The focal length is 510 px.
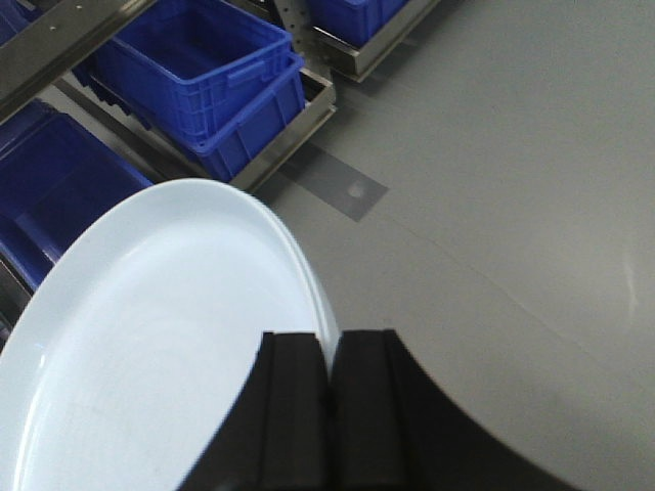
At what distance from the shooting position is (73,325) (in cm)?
25.1

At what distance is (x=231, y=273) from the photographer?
201 mm

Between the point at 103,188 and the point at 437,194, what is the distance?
88.1 centimetres

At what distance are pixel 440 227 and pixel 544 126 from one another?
1.336 feet

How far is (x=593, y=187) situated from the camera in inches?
48.90

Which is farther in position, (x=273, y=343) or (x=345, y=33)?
(x=345, y=33)

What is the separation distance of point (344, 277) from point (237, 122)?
1.602 feet

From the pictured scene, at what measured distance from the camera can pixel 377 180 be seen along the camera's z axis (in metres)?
1.501

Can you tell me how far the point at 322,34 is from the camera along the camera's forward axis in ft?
4.847

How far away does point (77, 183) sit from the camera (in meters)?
1.375

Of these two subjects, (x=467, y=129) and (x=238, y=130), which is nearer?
(x=238, y=130)

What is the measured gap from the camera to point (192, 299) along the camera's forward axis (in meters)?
0.211

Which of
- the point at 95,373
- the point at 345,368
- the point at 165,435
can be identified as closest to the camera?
the point at 345,368

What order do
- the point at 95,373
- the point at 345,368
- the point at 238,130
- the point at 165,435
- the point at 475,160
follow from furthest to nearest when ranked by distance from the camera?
the point at 475,160, the point at 238,130, the point at 95,373, the point at 165,435, the point at 345,368

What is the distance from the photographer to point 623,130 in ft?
4.255

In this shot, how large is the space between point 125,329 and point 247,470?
17.1 cm

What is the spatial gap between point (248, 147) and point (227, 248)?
3.606 ft

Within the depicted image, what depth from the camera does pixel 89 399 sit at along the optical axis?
227 millimetres

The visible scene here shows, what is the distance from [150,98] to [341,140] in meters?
0.628

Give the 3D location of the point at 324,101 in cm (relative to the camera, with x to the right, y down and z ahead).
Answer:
(-0.9, -36.0, 143.5)

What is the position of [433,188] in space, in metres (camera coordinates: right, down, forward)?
(0.293, -0.111, 1.412)

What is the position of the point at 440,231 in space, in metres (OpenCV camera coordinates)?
(0.295, 0.008, 1.329)

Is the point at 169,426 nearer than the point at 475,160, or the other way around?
the point at 169,426
